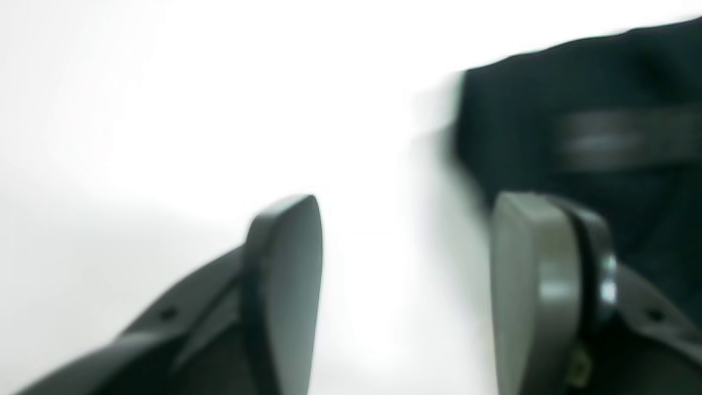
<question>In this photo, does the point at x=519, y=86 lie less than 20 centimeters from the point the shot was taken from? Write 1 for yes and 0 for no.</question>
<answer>0</answer>
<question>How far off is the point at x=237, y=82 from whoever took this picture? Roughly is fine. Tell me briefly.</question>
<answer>Around 29 centimeters.</answer>
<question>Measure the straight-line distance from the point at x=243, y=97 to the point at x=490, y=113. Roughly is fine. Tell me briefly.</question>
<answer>It comes to 12 centimeters.</answer>
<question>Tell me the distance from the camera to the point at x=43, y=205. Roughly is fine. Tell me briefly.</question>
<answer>Roughly 32 centimeters from the viewpoint.</answer>
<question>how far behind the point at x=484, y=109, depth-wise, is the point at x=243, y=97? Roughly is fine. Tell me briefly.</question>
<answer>Roughly 5 centimeters farther from the camera.</answer>
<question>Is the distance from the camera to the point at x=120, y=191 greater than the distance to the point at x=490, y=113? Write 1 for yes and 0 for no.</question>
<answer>1</answer>
